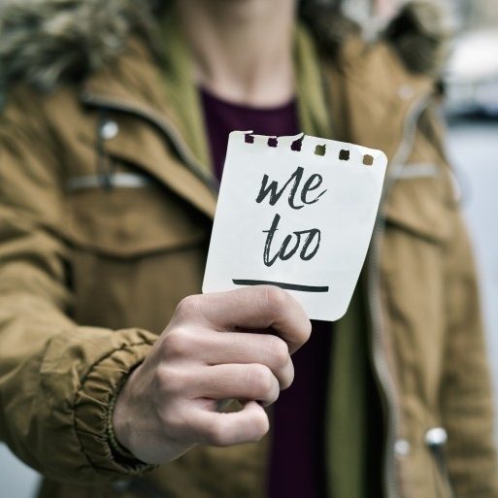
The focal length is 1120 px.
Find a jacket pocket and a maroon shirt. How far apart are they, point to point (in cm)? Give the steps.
Jacket pocket: at (132, 252), depth ≈ 99.4 cm
Maroon shirt: at (312, 358), depth ≈ 102.9 cm
Gap across the image ≈ 18.8 cm
Depth gap = 102.9 - 99.4 = 3.5 cm
Straight-line distance = √(gap across the image² + depth gap²) = √(18.8² + 3.5²) = 19.1 cm
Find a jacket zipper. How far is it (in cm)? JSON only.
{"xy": [160, 126], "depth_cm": 101.1}
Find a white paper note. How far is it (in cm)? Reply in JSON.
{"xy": [296, 218], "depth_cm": 72.1}
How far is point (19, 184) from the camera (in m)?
0.995
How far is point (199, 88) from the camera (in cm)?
109.5
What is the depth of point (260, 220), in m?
0.721
